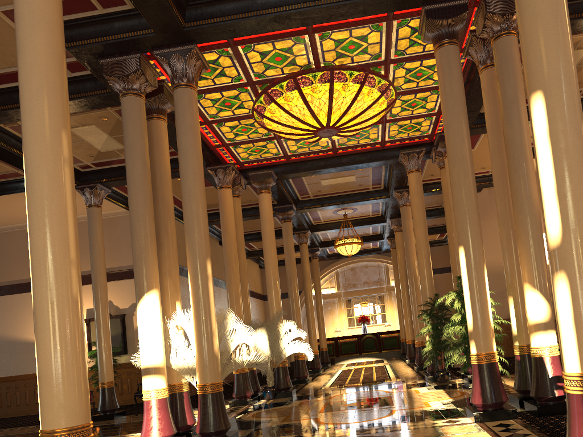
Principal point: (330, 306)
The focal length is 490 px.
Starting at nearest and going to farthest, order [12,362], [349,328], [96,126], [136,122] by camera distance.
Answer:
[136,122] → [96,126] → [12,362] → [349,328]

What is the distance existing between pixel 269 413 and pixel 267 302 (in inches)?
781

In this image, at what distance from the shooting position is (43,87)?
3.88 metres

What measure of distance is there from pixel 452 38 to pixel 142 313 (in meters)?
5.93

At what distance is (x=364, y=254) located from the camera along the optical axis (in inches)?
1117

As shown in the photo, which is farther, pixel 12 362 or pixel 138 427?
pixel 12 362

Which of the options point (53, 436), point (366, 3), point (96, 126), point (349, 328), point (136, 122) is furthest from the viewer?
point (349, 328)

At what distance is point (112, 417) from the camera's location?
12.0 metres

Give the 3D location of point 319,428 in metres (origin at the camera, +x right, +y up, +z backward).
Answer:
(-0.14, -1.87, -7.59)

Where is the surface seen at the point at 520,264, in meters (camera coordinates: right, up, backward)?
(2.68, 0.60, -7.01)

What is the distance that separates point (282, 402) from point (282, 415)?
2048 millimetres

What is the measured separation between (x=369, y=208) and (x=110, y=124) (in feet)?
35.9

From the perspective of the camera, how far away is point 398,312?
78.9ft

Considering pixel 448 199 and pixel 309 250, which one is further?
pixel 309 250

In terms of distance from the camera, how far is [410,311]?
785 inches

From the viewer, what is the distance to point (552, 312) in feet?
22.3

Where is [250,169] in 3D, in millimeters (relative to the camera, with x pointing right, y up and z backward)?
(-2218, 3709, -13357)

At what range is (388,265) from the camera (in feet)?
94.4

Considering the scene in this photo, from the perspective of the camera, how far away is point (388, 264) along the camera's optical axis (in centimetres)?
2877

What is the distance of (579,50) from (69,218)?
9.52 metres

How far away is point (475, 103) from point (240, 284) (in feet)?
21.9

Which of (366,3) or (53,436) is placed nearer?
(53,436)

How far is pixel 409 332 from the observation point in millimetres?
19863
